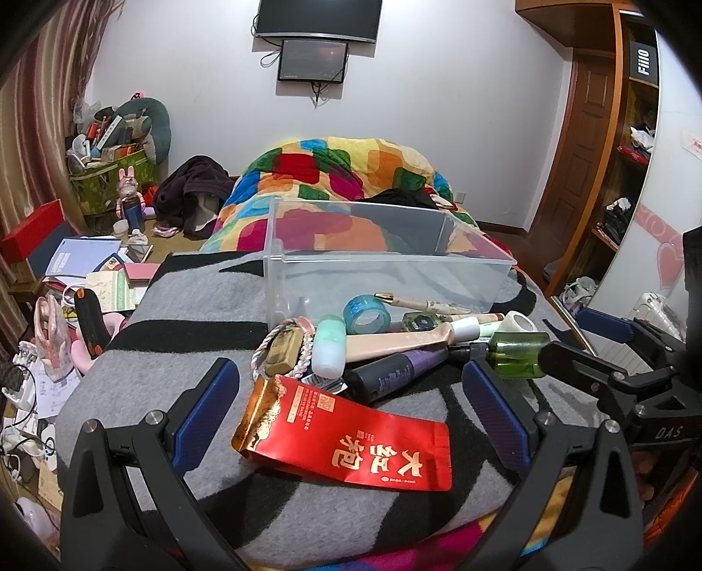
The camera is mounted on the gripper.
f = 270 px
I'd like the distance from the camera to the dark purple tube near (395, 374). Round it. The depth is 18 cm.
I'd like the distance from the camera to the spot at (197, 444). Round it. The depth is 7 cm.
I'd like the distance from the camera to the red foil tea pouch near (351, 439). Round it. The depth is 14 cm.
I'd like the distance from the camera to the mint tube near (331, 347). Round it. The depth is 19 cm.
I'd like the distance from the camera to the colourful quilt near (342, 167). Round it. The depth is 89 cm.
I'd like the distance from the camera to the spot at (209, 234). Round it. The depth is 85 cm.
